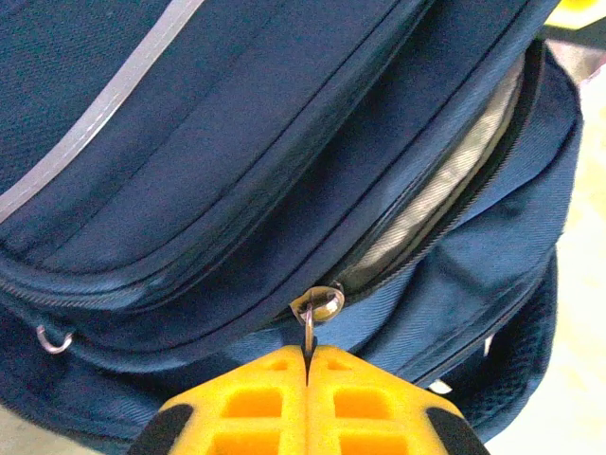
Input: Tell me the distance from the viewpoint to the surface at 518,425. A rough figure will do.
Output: 23 centimeters, roughly.
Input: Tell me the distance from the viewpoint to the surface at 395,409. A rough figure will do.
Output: 6 centimeters, roughly.
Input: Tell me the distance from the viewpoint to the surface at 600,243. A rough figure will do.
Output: 30 centimeters, roughly.
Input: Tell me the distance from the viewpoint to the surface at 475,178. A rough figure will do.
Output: 10 centimeters, roughly.
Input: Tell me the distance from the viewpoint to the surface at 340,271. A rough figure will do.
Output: 9 centimeters, roughly.
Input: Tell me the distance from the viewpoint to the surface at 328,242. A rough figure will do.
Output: 9 centimeters, roughly.
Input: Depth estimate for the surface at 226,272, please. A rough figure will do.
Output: 10 centimeters, roughly.
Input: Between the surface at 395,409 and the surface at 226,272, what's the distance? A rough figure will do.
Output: roughly 5 centimeters
